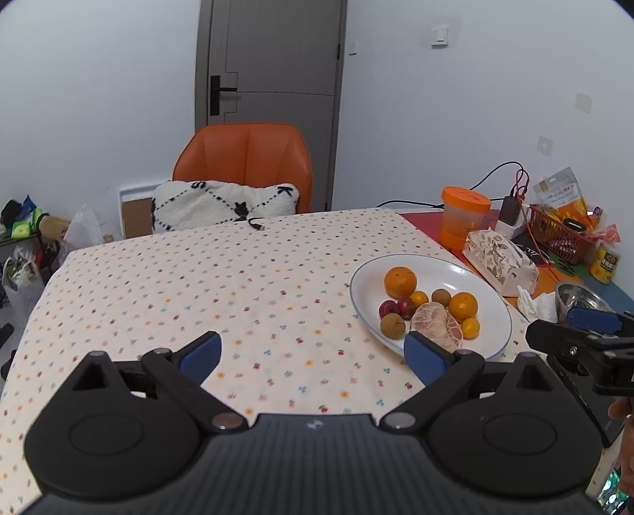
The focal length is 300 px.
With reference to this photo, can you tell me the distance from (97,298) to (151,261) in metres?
0.12

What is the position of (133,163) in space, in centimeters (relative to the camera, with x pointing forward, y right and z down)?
(137.8, -103.2, -57.9)

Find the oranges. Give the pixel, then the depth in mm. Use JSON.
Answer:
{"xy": [400, 282], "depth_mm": 360}

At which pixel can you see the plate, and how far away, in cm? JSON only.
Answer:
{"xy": [368, 285], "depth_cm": 36.9}

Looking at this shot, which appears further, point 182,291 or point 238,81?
point 238,81

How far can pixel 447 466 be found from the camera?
42 millimetres

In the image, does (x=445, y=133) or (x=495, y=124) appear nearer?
(x=495, y=124)

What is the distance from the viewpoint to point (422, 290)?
0.39m

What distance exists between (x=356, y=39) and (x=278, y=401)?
1847 mm

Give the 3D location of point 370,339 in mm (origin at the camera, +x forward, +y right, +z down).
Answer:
(322, 63, 85)

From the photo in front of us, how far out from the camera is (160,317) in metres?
0.32

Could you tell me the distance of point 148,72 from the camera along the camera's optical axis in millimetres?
1153

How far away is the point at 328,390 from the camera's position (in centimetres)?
26.0

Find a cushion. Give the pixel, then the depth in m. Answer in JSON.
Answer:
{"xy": [222, 204], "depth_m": 0.856}

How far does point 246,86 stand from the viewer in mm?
1425

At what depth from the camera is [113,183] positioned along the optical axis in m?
1.37

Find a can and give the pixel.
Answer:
(604, 263)

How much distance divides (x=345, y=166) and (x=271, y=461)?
6.080 feet

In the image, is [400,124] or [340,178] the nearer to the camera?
[400,124]

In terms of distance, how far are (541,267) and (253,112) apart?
1.60 metres

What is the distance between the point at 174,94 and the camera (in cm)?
129.1

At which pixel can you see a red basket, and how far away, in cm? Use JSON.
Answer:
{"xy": [558, 233], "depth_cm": 56.0}
